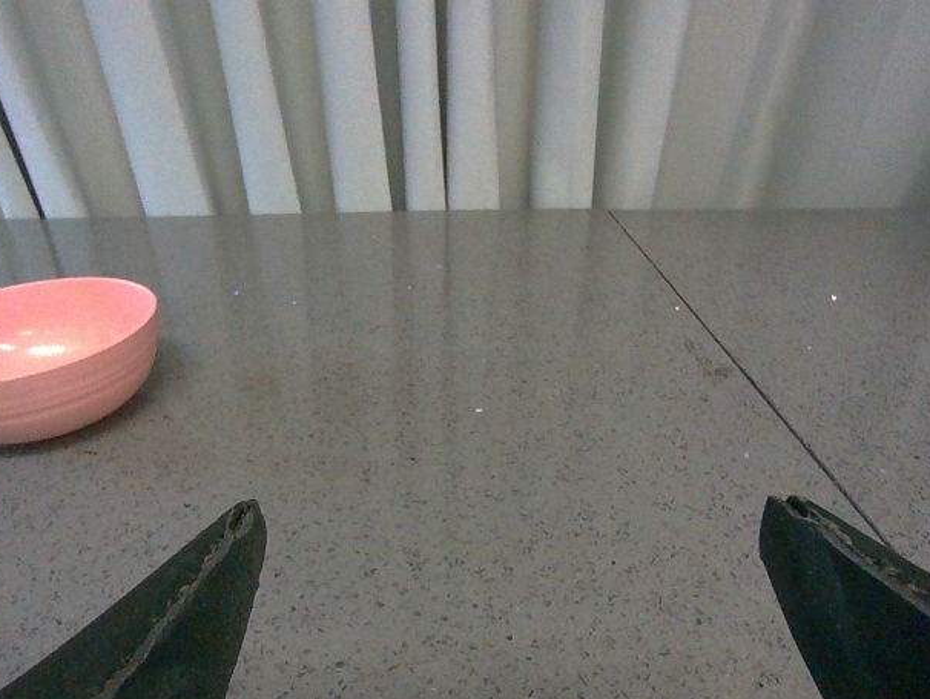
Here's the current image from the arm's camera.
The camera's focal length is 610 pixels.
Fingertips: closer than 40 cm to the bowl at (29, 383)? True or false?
True
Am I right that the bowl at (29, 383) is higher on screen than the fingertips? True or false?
True
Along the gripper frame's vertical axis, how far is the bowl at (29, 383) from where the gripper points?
Down 7.2 cm
